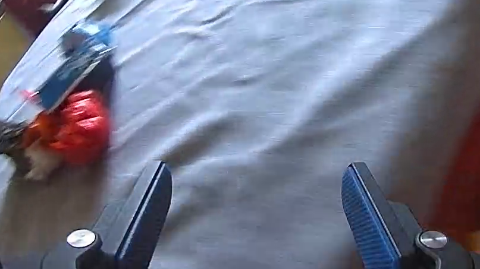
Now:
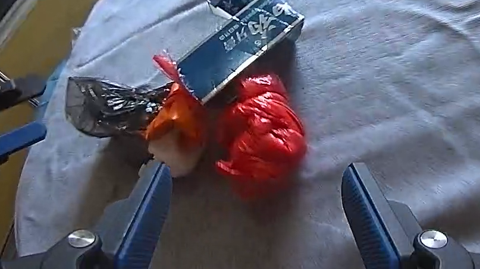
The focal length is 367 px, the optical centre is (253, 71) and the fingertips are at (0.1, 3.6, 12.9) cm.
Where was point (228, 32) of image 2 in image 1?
[64, 68]
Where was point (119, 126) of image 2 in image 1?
[11, 144]
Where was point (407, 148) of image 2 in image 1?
[166, 115]
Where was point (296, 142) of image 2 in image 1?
[98, 124]
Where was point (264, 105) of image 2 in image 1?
[79, 106]
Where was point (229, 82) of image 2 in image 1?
[65, 98]
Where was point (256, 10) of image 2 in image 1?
[82, 51]
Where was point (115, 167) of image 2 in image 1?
[18, 185]
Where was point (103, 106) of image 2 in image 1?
[1, 135]
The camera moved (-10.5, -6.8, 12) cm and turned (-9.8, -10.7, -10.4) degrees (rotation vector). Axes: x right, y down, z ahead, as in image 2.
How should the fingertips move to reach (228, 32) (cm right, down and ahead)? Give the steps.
In image 1: (64, 68)
Lens distortion: too large to triangulate
Estimated depth ≈ 25.1 cm
Right of the camera = (x − centre x) × depth / focal length = (228 − 253) × 25.1 / 367 = -1.7 cm
Down from the camera = (y − centre y) × depth / focal length = (32 − 71) × 25.1 / 367 = -2.7 cm
From the fingertips = (right, down, depth) − fingertips = (-1.7, -2.7, 25.1) − (0.1, 3.6, 12.9) = (-1.8, -6.3, 12.2) cm
Between the fingers? no
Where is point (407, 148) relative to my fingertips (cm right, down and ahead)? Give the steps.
In image 1: (166, 115)
Lens distortion: too large to triangulate
Estimated depth ≈ 19.2 cm
Right of the camera ≈ 8.8 cm
Down from the camera ≈ 4.4 cm
From the fingertips = (right, down, depth) − fingertips = (8.8, 4.4, 19.2) − (0.1, 3.6, 12.9) = (8.7, 0.8, 6.3) cm
Between the fingers? no
